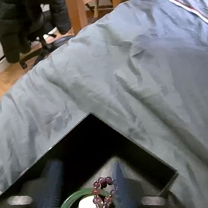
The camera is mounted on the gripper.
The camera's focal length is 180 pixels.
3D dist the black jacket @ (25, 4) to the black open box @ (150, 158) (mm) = 1185
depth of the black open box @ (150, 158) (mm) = 166
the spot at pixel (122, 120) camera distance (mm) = 254
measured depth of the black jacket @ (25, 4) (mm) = 968
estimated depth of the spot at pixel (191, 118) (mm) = 219
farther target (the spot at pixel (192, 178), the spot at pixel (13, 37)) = spot at pixel (13, 37)
